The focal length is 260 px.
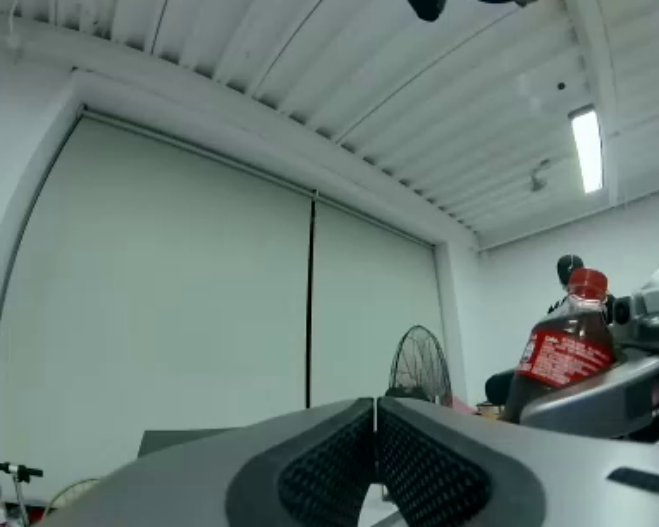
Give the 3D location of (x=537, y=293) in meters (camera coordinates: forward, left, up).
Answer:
(2.322, -2.308, -0.320)

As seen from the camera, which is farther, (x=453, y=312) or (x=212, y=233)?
(x=453, y=312)

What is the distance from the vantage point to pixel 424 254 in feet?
8.489

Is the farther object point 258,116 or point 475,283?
point 475,283

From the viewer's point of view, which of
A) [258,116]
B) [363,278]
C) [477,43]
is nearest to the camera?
[477,43]

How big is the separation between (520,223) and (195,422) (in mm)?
3492

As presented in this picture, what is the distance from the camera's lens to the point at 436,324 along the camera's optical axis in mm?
2408

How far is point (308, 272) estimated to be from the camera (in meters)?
1.778

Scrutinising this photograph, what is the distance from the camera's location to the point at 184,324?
50.69 inches

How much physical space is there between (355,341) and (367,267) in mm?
607

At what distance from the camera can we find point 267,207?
173.2 cm

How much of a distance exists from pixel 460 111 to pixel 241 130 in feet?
4.670

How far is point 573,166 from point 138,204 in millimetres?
3291

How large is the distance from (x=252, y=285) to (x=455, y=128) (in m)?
1.755

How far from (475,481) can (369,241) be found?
2.163 meters

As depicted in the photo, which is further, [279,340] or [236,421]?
[279,340]

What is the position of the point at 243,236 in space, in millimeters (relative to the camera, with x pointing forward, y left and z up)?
(1593, 527, 164)

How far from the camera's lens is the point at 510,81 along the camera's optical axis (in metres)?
1.210

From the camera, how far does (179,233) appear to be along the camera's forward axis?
1387 millimetres

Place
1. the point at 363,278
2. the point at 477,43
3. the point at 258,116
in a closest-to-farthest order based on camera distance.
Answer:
the point at 477,43 < the point at 258,116 < the point at 363,278

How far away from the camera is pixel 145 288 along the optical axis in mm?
1223

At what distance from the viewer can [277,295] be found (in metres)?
1.618

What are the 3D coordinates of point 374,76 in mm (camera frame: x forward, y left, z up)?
(1376, -231, 1132)
